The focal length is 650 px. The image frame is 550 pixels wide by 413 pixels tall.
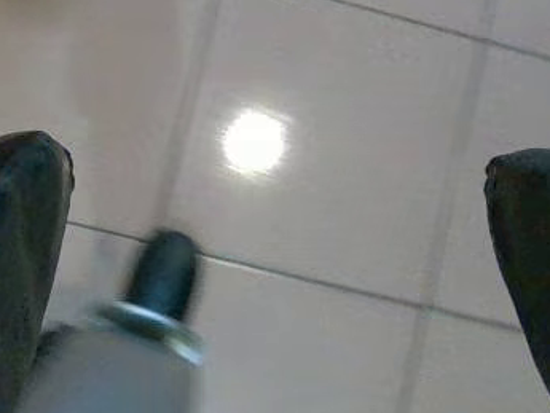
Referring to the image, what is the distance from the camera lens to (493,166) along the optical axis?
107 mm

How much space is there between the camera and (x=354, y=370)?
27.04 inches

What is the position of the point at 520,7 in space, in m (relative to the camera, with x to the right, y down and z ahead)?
(0.269, -0.219, 0.716)

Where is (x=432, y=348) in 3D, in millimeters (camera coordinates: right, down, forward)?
(160, 143, 701)

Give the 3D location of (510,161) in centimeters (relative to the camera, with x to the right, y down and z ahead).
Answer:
(3.5, -0.7, 10.0)

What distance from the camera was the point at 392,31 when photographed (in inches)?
27.01

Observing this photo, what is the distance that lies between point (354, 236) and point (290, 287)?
0.275ft

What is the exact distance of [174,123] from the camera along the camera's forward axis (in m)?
0.644

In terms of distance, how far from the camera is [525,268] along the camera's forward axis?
97mm

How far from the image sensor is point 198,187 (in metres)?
0.652

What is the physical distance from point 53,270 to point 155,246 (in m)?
0.536

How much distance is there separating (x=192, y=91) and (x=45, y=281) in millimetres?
572

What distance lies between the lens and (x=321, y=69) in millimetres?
672

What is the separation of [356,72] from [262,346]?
297 millimetres

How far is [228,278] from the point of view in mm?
662

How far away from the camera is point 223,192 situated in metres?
0.657

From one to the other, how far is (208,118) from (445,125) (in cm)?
25.3

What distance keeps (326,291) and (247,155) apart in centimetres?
15.9
